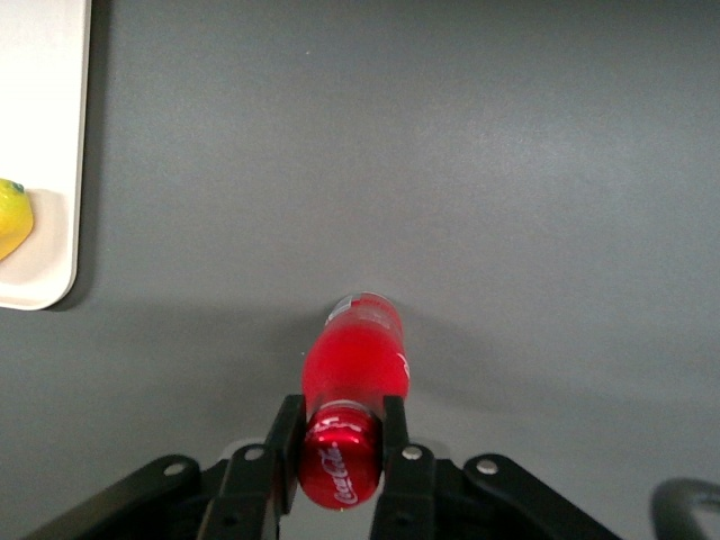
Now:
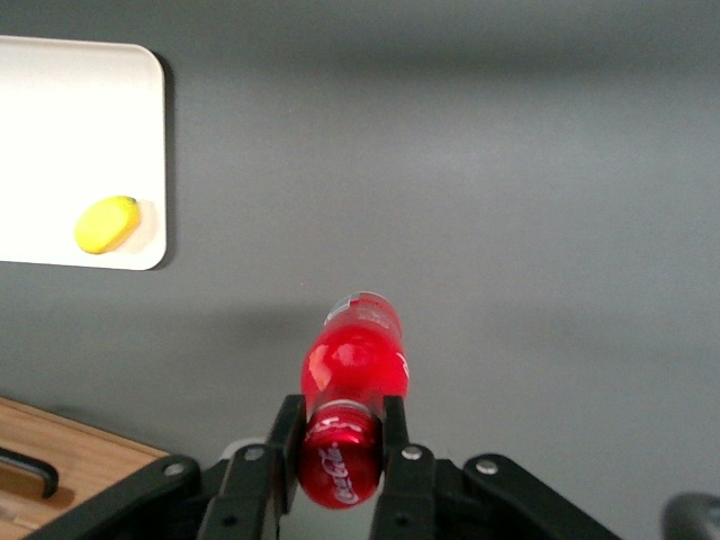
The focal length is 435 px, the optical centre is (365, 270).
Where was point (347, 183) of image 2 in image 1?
[394, 182]
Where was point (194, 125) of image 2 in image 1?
[137, 67]
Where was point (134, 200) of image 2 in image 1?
[20, 188]
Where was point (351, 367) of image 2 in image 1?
moved
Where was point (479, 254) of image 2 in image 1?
[618, 319]
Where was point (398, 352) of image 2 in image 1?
moved
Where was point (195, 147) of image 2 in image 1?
[137, 106]
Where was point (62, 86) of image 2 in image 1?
out of view
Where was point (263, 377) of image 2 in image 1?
hidden
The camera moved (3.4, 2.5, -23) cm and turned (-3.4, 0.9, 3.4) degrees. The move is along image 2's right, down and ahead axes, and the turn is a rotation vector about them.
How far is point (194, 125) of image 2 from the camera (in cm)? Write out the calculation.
In image 1: (137, 67)
Lens distortion: small
Corrected for the turn = (137, 67) rotated by (3.4, -0.9, -3.4) degrees = (108, 48)
Parallax in x = 108 - 194 = -86 px
Pixels from centre = 108 - 365 = -257 px
Depth = (focal length * move right - pixels from centre * move ahead) / parallax = (435 * 3.4 - (-257) * (-23)) / (-86) = (1479 - 5911) / (-86) = -4432 / (-86) = 51.5 cm
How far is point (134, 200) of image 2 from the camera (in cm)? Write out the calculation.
In image 1: (20, 188)
Lens distortion: small
Corrected for the turn = (20, 188) rotated by (3.4, -0.9, -3.4) degrees = (-1, 181)
Parallax in x = -1 - 134 = -135 px
Pixels from centre = -1 - 365 = -366 px
Depth = (focal length * move right - pixels from centre * move ahead) / parallax = (435 * 3.4 - (-366) * (-23)) / (-135) = (1479 - 8418) / (-135) = -6939 / (-135) = 51.4 cm
